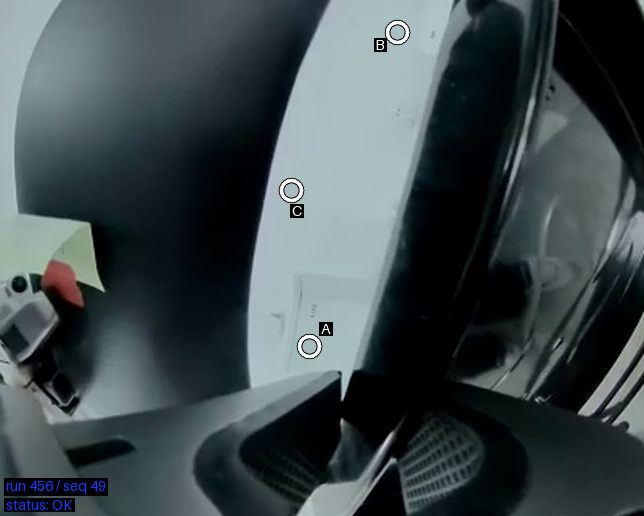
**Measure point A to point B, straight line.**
Approximately 109.1 centimeters.

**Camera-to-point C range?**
Approximately 86.4 centimeters.

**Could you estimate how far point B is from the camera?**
Approximately 60.3 centimeters.

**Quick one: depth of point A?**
Approximately 77.7 centimeters.

